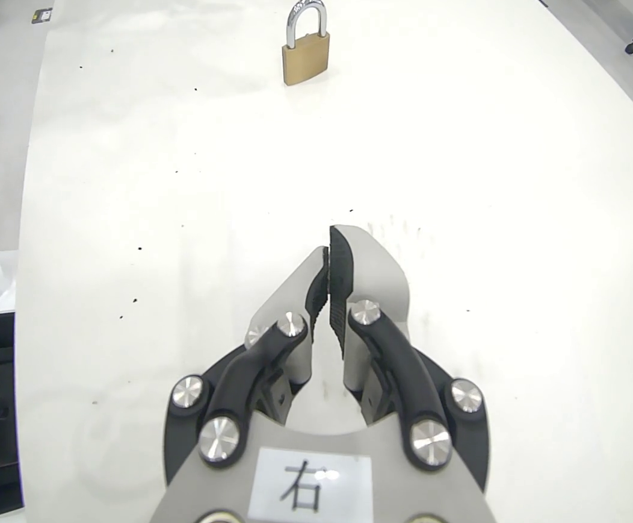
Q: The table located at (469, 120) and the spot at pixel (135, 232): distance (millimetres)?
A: 292 mm
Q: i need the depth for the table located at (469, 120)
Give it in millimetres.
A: 247 mm
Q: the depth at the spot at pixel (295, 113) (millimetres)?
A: 238 mm
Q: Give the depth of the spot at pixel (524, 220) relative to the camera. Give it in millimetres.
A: 214 mm
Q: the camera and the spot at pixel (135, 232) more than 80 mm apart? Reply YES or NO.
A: YES
